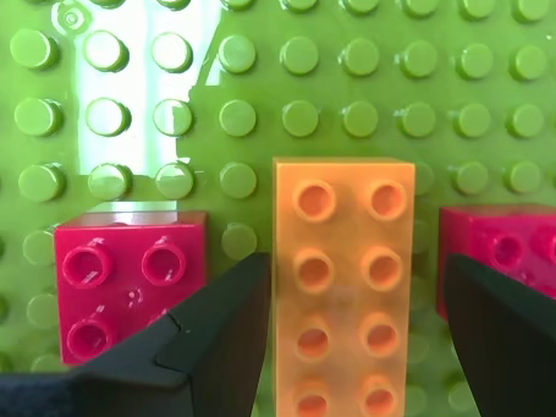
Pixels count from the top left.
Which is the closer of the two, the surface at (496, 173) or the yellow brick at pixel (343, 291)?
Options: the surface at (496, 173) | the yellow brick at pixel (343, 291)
the yellow brick at pixel (343, 291)
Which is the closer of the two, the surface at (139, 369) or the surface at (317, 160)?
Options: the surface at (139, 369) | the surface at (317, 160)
the surface at (139, 369)
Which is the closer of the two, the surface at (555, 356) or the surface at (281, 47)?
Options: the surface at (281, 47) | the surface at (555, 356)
the surface at (555, 356)
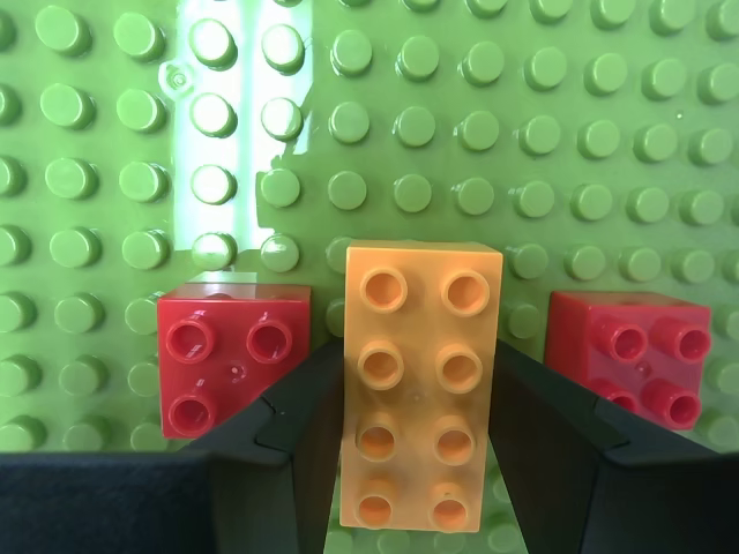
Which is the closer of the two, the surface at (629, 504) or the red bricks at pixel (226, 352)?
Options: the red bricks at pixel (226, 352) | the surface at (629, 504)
the surface at (629, 504)
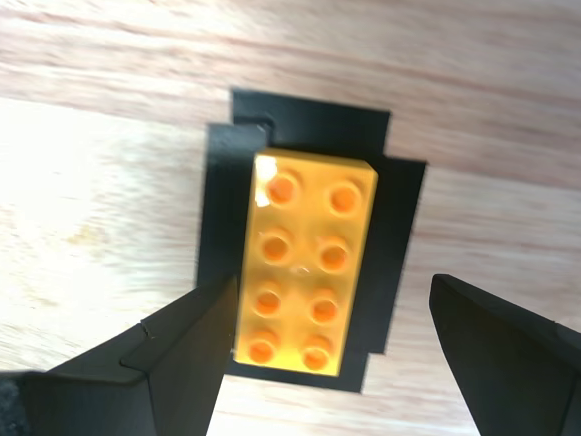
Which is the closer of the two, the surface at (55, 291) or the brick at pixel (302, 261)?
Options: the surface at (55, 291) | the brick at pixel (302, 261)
the brick at pixel (302, 261)
